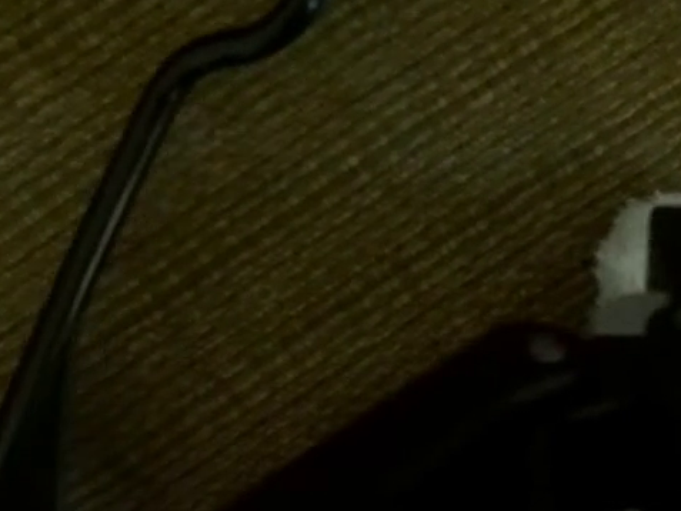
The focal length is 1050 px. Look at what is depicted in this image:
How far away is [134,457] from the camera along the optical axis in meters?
0.231

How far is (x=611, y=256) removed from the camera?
20.6cm

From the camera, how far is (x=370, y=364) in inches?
8.88

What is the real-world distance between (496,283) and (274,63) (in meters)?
0.064

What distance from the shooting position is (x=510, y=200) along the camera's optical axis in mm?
217

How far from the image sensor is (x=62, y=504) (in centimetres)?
22.9

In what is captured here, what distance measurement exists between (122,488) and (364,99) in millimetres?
95

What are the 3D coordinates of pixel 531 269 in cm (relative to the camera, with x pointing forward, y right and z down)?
(22.0, 4.1, 0.3)

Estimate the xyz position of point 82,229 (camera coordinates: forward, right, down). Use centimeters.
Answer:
(21.5, -4.9, -0.6)

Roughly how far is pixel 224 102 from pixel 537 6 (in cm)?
6.6

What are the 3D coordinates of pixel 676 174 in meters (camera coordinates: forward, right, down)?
(0.214, 0.071, -0.017)

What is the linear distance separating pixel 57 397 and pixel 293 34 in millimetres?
85

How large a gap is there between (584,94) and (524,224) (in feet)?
0.099

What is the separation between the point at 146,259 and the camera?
22.1cm

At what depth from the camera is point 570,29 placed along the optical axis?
208 mm

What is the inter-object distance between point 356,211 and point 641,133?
6.2 cm

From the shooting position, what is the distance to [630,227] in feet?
0.682

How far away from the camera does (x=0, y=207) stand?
21.7cm
